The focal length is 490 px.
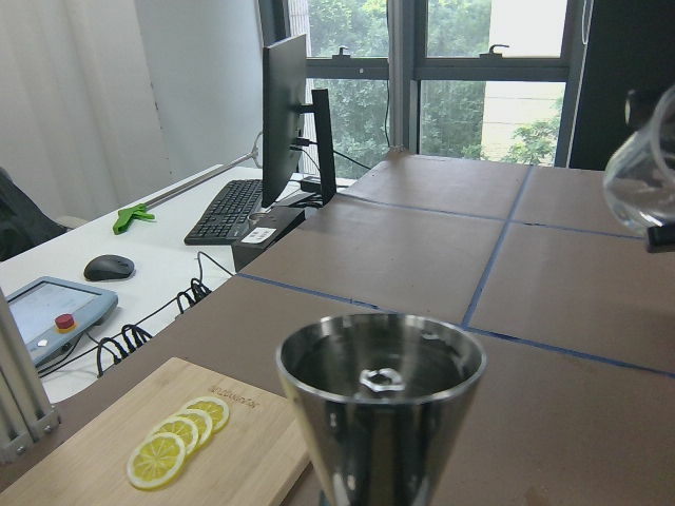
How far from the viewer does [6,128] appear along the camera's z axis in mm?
2325

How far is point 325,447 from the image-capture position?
0.558 feet

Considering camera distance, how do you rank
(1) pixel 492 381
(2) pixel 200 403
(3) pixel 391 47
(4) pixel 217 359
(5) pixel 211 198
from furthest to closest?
(5) pixel 211 198
(3) pixel 391 47
(4) pixel 217 359
(1) pixel 492 381
(2) pixel 200 403

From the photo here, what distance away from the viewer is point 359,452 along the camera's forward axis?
162 millimetres

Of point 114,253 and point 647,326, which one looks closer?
point 647,326

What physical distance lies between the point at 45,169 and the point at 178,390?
7.971ft

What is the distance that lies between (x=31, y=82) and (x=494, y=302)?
100.93 inches

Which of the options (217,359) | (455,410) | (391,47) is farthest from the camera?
(391,47)

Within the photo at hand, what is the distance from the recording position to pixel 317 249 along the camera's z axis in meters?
0.937

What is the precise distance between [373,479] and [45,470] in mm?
467

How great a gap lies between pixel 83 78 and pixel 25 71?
0.290m

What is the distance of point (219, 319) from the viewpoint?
73.9cm

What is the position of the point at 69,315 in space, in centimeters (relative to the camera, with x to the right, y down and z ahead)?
(-47.2, 10.5, 85.9)

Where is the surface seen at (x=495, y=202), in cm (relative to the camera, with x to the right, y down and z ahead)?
(35.2, -11.9, 110.1)

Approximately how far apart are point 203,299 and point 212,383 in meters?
0.226

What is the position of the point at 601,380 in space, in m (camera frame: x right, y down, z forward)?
(0.320, 0.151, 0.594)

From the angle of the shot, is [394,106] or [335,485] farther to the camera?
[394,106]

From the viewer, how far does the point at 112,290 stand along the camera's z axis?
40.75 inches

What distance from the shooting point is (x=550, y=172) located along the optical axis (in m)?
1.273

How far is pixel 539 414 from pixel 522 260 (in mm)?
369

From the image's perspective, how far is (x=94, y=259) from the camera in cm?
108.3

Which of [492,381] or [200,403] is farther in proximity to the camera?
[492,381]

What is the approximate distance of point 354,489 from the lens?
16.4 cm
